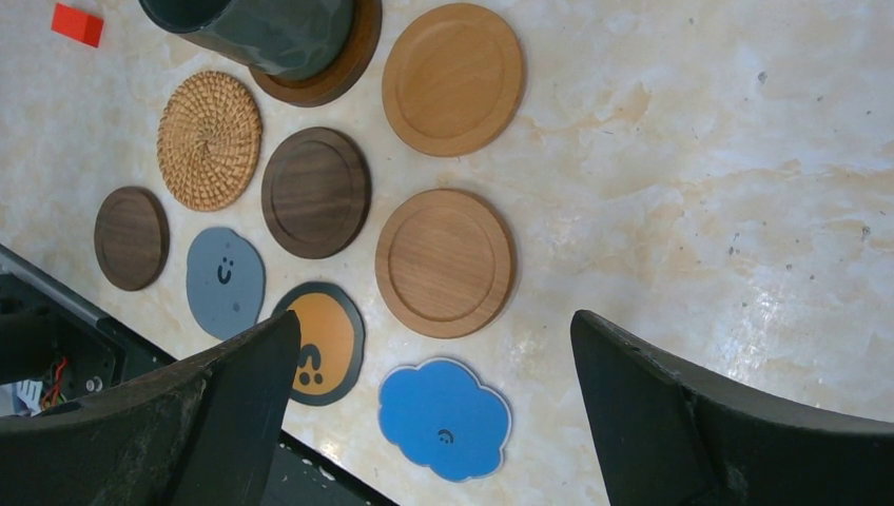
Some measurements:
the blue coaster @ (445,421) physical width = 8.7cm
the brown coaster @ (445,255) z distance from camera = 27.4cm
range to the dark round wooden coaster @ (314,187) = 31.1cm
